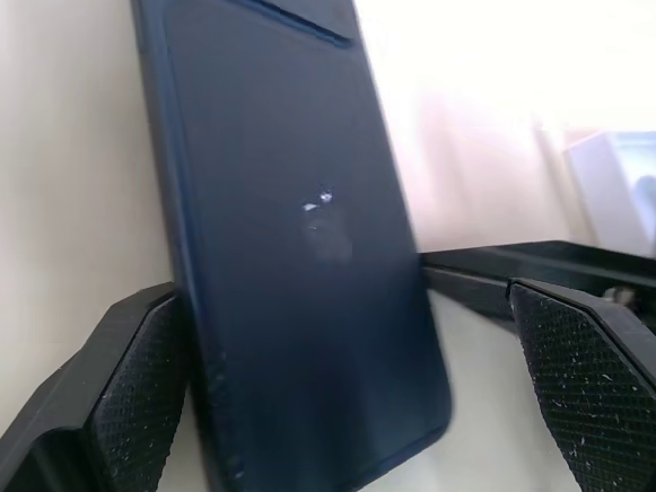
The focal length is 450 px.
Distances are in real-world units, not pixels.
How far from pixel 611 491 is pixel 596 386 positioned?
0.01m

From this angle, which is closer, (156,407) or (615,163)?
(156,407)

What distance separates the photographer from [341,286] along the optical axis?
0.11 m

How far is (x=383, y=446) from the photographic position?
10.4 cm

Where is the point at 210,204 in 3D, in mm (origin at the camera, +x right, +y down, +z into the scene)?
(-23, -8, 88)

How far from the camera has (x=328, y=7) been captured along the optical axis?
0.441 feet

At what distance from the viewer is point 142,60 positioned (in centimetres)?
9.2

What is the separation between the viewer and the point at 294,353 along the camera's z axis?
0.306ft

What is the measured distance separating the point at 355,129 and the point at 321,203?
0.03m

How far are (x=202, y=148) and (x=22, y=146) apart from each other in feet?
0.13

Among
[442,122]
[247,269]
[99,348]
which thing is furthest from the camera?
[442,122]

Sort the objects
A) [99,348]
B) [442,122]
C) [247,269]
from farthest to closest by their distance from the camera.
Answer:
[442,122]
[247,269]
[99,348]

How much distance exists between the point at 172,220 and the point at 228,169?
16 mm

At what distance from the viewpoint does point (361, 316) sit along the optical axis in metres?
0.11

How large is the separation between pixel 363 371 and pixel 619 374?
0.178 feet

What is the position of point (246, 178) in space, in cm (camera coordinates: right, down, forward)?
(-1.8, -1.5, 9.6)

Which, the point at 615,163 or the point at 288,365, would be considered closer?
the point at 288,365

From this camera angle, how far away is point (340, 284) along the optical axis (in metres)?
0.11

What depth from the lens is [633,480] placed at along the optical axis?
6.2 centimetres

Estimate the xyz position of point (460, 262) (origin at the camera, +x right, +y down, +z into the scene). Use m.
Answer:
(0.038, 0.005, 0.129)

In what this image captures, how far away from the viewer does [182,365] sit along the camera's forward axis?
0.08 metres

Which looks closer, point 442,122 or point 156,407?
point 156,407

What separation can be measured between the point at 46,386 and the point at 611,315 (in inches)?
3.43
